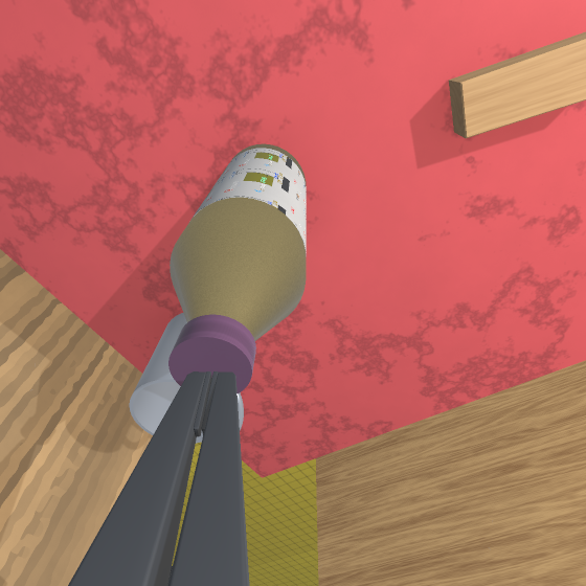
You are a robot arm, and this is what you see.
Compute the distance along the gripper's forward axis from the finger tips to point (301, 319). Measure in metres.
0.217

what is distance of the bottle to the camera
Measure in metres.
0.161

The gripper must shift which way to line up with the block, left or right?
right

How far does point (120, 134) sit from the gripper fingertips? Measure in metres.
0.256

